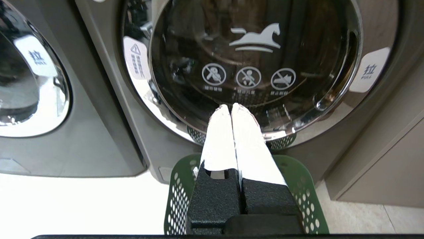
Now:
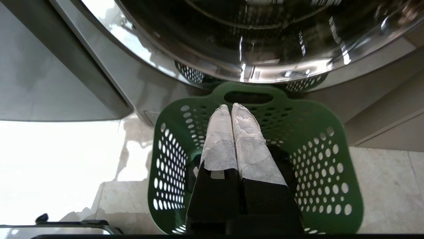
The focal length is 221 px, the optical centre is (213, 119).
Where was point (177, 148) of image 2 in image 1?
[184, 197]
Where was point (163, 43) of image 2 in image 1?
[182, 116]
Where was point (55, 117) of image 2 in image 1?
[82, 172]
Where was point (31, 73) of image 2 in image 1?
[81, 135]
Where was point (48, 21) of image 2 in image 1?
[107, 101]
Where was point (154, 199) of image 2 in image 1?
[167, 231]
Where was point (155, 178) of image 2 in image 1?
[169, 215]
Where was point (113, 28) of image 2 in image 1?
[151, 107]
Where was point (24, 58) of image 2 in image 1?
[82, 125]
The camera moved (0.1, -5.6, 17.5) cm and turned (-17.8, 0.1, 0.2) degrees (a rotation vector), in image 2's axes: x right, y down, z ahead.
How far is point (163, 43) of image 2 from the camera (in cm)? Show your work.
Same point in image 1: (182, 116)
Lens distortion: small
With the camera's turn undone = (182, 116) rotated by (17.8, -0.1, -0.2) degrees = (180, 45)
Shift in x = 180 - 163 = 17 px
Pixels from centre = 180 - 213 = -33 px
Depth = (focal length · move right - pixels from centre · move ahead) / shift = (221 · 0.1 - (-33) · 17.5) / 17 = (22.1 - (-577.5)) / 17 = 599.6 / 17 = 35.3 cm
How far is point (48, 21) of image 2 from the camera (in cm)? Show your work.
Same point in image 1: (107, 101)
Lens distortion: small
With the camera's turn undone = (107, 101) rotated by (17.8, -0.1, -0.2) degrees = (98, 28)
Shift in x = 98 - 48 = 50 px
Pixels from centre = 98 - 213 = -115 px
Depth = (focal length · move right - pixels from centre · move ahead) / shift = (221 · 0.1 - (-115) · 17.5) / 50 = (22.1 - (-2012.5)) / 50 = 2034.6 / 50 = 40.7 cm
